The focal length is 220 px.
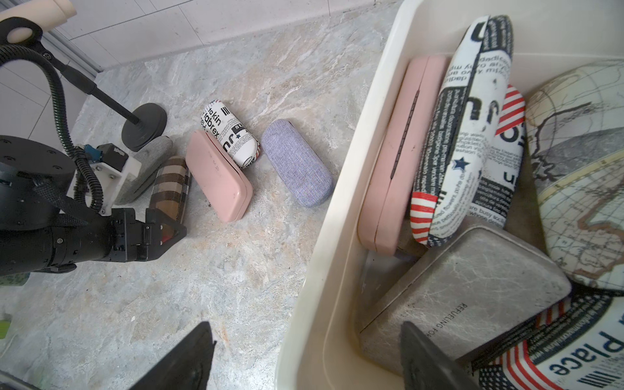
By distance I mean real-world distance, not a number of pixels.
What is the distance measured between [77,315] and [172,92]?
0.477 metres

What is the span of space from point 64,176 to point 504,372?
1.400ft

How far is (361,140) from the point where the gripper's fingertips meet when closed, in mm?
114

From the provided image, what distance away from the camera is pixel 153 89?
0.557 meters

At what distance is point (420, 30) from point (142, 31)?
677 mm

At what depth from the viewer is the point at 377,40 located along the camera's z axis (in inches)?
15.72

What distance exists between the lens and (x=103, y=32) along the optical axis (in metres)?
0.569

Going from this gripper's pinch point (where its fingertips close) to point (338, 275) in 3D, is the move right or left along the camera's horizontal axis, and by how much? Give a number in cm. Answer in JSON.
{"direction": "right", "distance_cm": 2.4}

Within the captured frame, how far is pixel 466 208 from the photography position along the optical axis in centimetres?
13.6

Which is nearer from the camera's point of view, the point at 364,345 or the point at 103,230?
the point at 364,345

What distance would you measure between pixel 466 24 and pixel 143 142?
22.69 inches

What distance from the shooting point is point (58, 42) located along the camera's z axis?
60.2 centimetres

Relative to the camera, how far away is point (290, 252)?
0.327 meters

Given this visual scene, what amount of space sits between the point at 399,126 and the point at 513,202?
122 mm

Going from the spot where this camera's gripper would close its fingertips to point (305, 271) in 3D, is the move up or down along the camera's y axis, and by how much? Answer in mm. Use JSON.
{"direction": "down", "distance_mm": 36}

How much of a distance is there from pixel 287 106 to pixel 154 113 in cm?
32.5

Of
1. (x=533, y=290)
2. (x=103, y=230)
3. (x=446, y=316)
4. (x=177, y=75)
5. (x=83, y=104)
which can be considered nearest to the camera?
(x=533, y=290)

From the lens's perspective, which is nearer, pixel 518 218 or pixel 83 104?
pixel 518 218

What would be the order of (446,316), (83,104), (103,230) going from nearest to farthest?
1. (446,316)
2. (103,230)
3. (83,104)

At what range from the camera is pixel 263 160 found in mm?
390

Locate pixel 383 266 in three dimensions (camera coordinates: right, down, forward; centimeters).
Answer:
(10.2, 7.1, 27.6)

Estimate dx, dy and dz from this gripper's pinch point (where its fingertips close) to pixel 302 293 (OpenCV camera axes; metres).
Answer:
(0.000, -0.003, 0.035)

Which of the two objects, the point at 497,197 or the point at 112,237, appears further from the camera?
the point at 112,237

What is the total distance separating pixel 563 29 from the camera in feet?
0.545

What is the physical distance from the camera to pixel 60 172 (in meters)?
0.218

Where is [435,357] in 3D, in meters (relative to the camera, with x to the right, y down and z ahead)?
(0.043, 0.046, 0.071)

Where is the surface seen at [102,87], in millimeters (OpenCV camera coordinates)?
(-581, -327, 638)
